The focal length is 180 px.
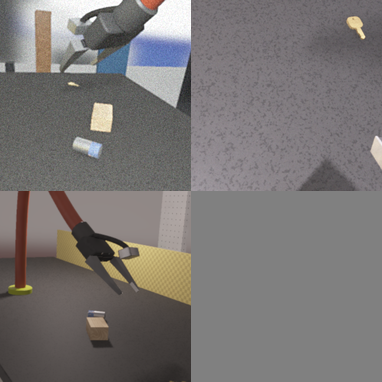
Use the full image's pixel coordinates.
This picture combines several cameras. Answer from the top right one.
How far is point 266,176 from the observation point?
0.19 m

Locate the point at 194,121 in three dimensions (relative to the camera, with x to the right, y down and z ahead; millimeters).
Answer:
(-106, 30, 200)

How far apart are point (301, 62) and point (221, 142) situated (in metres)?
0.15

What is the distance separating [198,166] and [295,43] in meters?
0.20

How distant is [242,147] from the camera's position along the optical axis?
19.7cm

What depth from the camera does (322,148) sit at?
8.28 inches

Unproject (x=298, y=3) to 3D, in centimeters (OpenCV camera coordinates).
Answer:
(1.9, -15.2, 29.7)

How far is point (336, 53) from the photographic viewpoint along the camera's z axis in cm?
26.8

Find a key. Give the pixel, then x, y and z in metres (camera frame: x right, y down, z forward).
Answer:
[356,25], at (0.111, -0.111, 0.290)

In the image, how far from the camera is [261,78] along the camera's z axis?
0.23 metres

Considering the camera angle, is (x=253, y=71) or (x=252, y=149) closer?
(x=252, y=149)

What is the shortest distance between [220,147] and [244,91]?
7.2 cm

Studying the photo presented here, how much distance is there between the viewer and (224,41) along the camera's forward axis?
0.25 m

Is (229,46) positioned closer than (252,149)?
No

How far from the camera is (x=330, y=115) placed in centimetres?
22.8

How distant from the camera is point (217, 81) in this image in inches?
8.78

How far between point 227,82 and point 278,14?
0.464 feet
